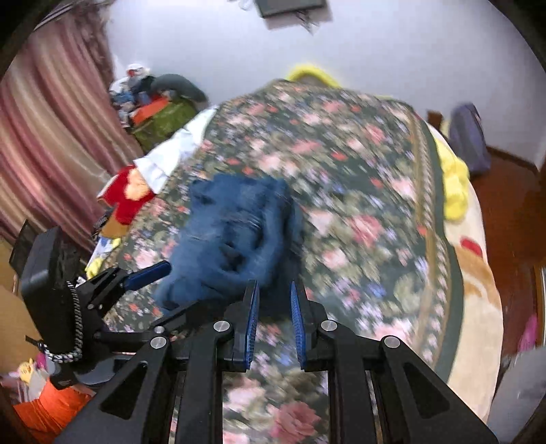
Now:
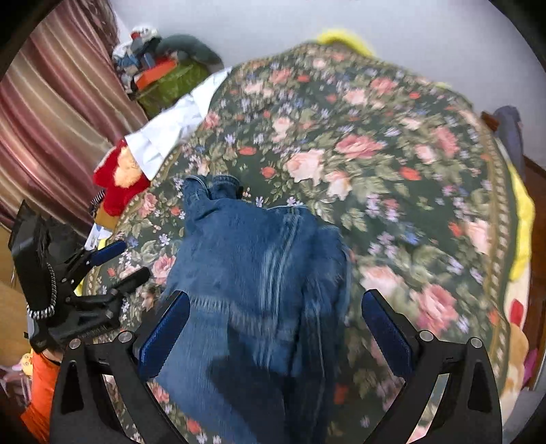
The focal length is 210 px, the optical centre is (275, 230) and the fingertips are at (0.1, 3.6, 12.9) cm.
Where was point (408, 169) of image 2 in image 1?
[339, 153]
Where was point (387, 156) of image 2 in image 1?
[324, 149]
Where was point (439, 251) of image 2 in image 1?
[363, 195]
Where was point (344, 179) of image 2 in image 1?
[295, 166]
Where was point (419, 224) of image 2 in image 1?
[347, 183]
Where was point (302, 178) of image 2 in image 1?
[268, 169]
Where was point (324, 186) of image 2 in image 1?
[283, 172]
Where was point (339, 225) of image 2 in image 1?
[290, 188]
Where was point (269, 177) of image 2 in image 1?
[248, 174]
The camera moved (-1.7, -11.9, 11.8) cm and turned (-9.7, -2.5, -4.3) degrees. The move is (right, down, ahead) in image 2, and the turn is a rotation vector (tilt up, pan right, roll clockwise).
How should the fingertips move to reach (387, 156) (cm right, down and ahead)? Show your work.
Match in image 1: (324, 149)
Lens distortion: large, but it has little effect on this depth
Without the rotation = (324, 149) rotated by (9.7, 2.5, 4.3) degrees = (346, 108)
Shift in y = 108 - 156 = -48 px
Pixels from centre = 108 - 230 = -122 px
Depth = (focal length * move down - pixels from centre * move ahead) / shift = (210 * (-11.9) - (-122) * 11.8) / (-48) = (-2499 - (-1439.6)) / (-48) = -1059.4 / (-48) = 22.1 cm
Right of the camera ~ 13.8 cm
Down from the camera ~ -9.0 cm
Offset = (right, down, depth) - fingertips = (13.8, -9.0, 22.1) - (0.1, 3.6, 12.9) = (13.7, -12.6, 9.2) cm
Between the fingers? no
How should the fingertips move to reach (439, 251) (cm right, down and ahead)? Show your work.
Match in image 1: (363, 195)
Lens distortion: too large to triangulate
Depth ~ 17.2 cm
Right of the camera ~ 17.5 cm
Down from the camera ~ 2.2 cm
Offset = (right, down, depth) - fingertips = (17.5, 2.2, 17.2) - (0.1, 3.6, 12.9) = (17.4, -1.4, 4.3) cm
Between the fingers? no
